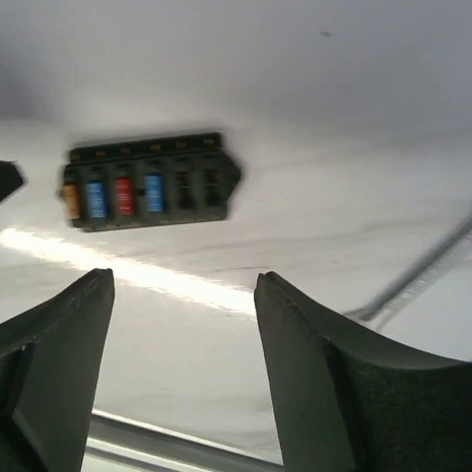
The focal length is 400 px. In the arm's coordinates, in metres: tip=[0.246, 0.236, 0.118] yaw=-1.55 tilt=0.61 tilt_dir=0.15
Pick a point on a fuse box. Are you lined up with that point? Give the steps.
Fuse box: pixel (176, 180)
Going straight down, the gripper lands at: (196, 219)
Error right in the picture ≈ -0.011 m
Error up in the picture ≈ 0.024 m
Picture right, in the arm's axes = (cos(yaw), sin(yaw)) = (cos(-1.55), sin(-1.55)) = (0.021, -1.000)
Picture up, in the arm's axes = (-sin(yaw), cos(yaw)) = (1.000, 0.021)
Move = error right * picture right + error up * picture up = -0.011 * (0.021, -1.000) + 0.024 * (1.000, 0.021) = (0.024, 0.012) m
Goal = tip + move = (0.246, 0.236) + (0.024, 0.012) = (0.270, 0.248) m
Length of the move = sqrt(0.024^2 + 0.012^2) = 0.027 m
Lined up (within 0.02 m)? 0.027 >= 0.02, so no
